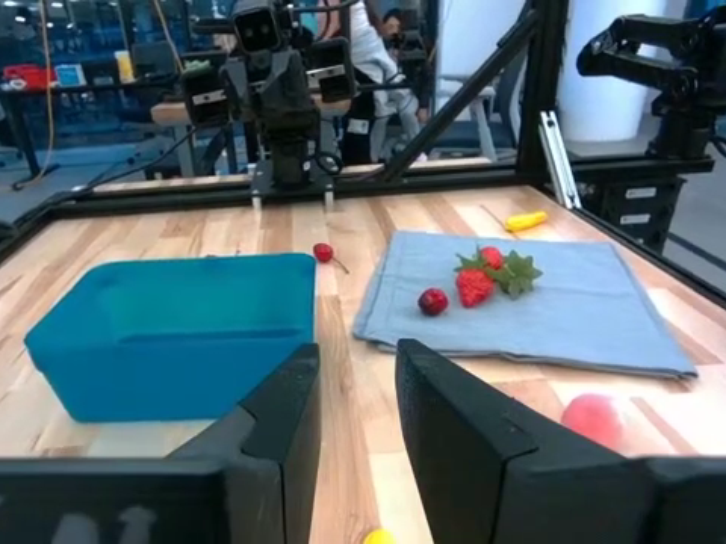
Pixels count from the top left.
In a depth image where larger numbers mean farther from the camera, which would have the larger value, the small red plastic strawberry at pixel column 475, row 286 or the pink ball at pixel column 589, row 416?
The small red plastic strawberry.
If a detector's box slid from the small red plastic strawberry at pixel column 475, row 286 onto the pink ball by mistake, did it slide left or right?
Right.
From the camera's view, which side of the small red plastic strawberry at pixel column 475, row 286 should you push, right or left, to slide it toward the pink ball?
Left.
